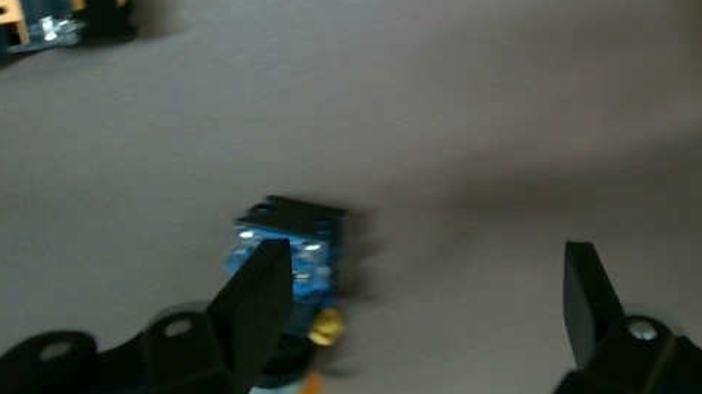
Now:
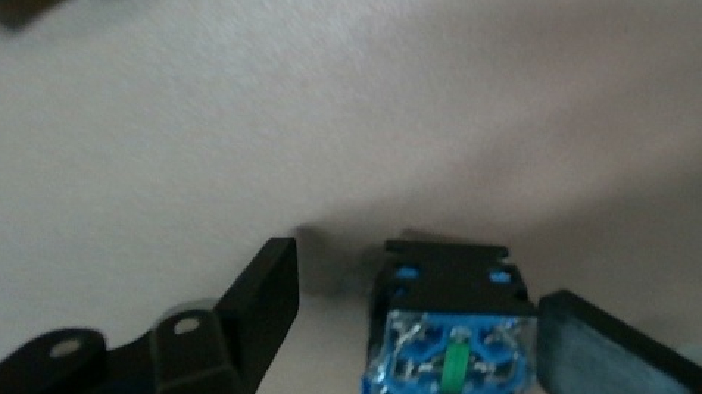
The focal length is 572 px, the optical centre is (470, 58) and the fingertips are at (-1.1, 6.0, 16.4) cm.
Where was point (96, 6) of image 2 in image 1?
[59, 58]
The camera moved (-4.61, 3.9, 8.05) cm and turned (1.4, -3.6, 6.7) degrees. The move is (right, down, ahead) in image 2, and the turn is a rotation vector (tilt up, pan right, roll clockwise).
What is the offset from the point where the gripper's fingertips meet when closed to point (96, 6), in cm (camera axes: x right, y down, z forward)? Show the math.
Match in image 1: (59, 58)
Lens distortion: small
Without the rotation = (59, 58) rotated by (-1.4, 3.6, -6.7) degrees = (114, 116)
Parallax in y = 116 - 6 = 110 px
Pixels from centre = 116 - 58 = 58 px
Depth = (focal length × move down - pixels from centre × move ahead) / parallax = (572 × 3.9 - 58 × 8.05) / 110 = (2230.8 - 466.9) / 110 = 1763.9 / 110 = 16.0 cm
Right of the camera = (x - centre x) × depth / focal length = (96 - 470) × 16.0 / 572 = -10.5 cm
Down from the camera = (y - centre y) × depth / focal length = (6 - 58) × 16.0 / 572 = -1.5 cm
Offset = (right, down, depth) - fingertips = (-10.5, -1.5, 16.0) - (-1.1, 6.0, 16.4) = (-9.4, -7.5, -0.4) cm
Between the fingers? no
